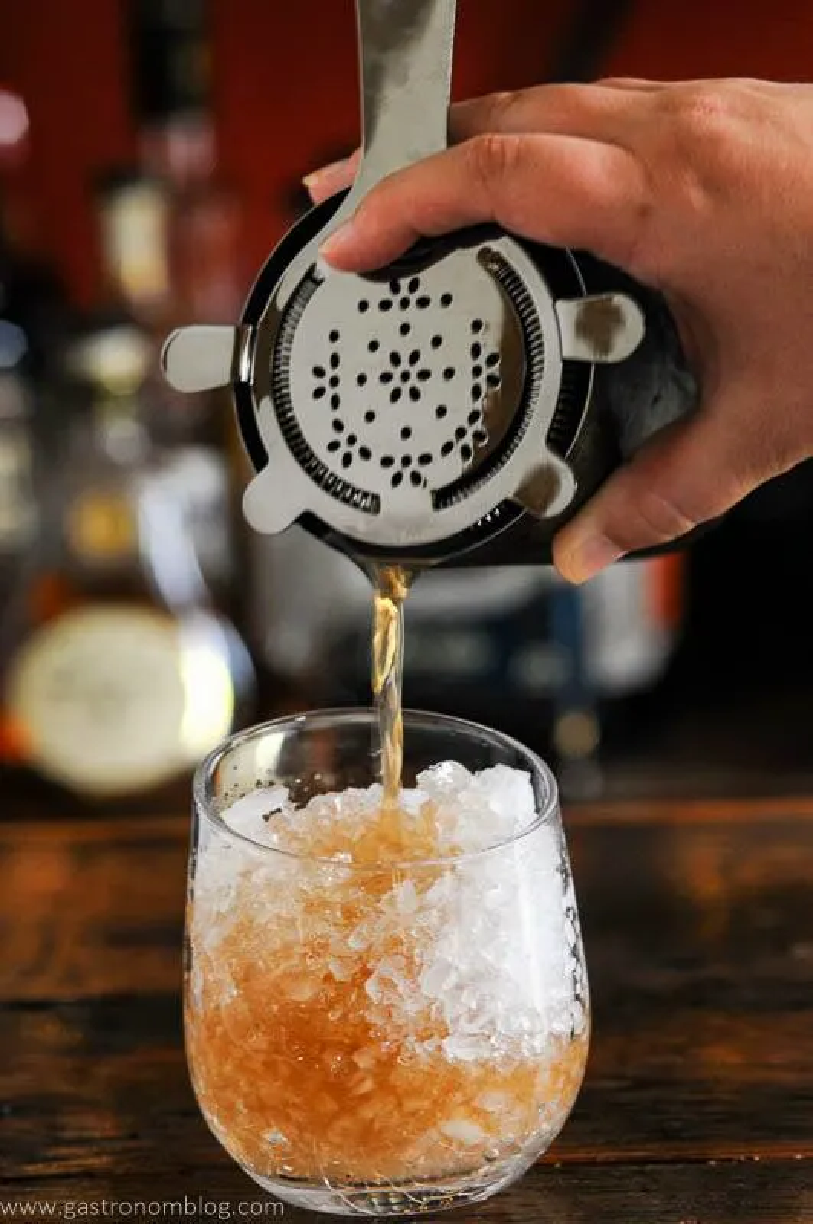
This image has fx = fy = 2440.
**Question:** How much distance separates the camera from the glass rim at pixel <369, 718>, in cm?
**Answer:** 57.9

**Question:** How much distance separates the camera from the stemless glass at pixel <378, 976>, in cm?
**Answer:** 50.5

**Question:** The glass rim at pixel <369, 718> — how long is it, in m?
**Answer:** 0.082

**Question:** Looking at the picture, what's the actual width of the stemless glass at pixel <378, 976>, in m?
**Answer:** 0.085

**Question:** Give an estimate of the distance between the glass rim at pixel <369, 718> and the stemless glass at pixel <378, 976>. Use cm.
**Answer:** 9.0

